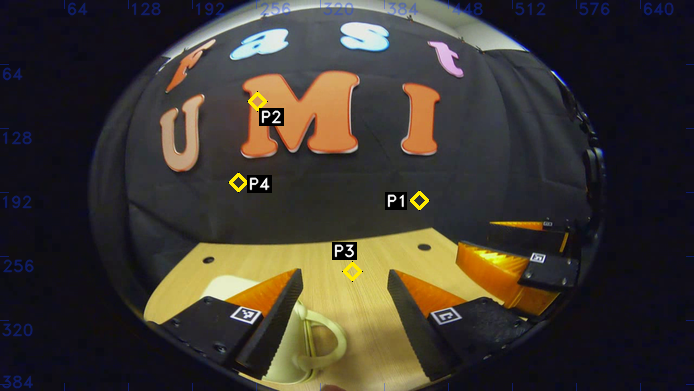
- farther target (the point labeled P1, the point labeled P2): The point labeled P1
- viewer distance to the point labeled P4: 0.520 m
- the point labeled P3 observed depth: 0.576 m
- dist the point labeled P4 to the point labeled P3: 0.542 m
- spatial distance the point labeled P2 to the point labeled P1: 0.756 m
